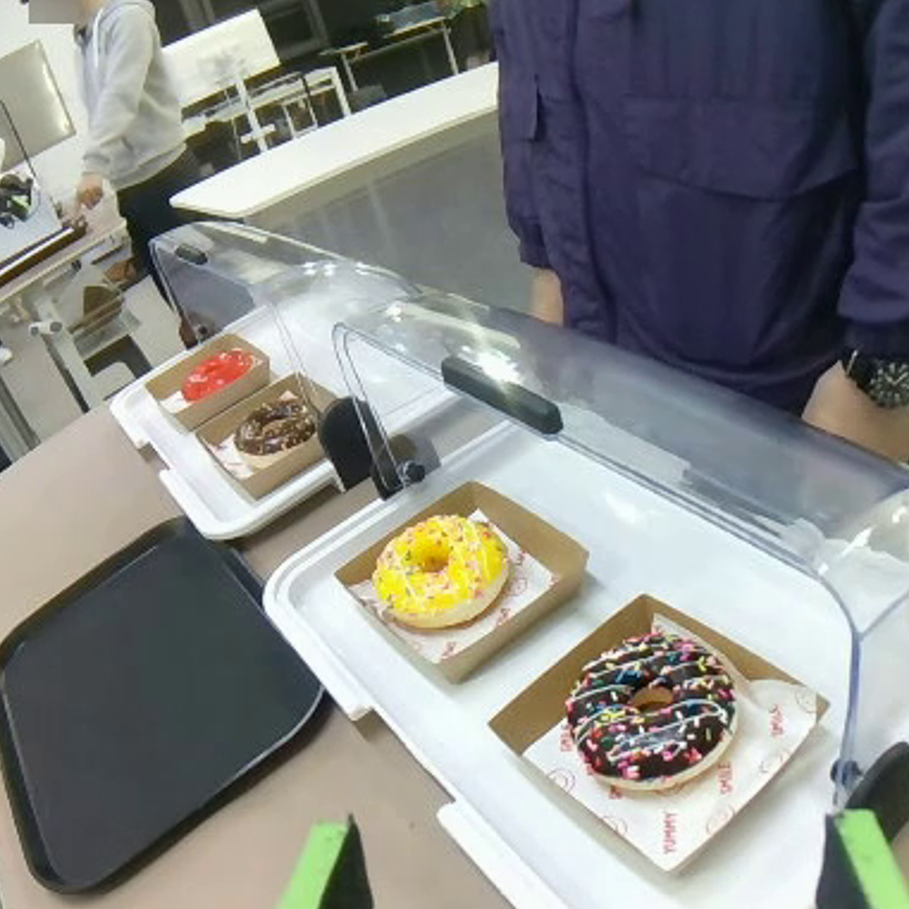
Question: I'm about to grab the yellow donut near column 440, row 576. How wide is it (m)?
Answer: 0.088 metres.

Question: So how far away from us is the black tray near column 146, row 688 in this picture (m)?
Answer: 0.625 metres.

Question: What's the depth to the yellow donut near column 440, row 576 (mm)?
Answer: 565 millimetres.

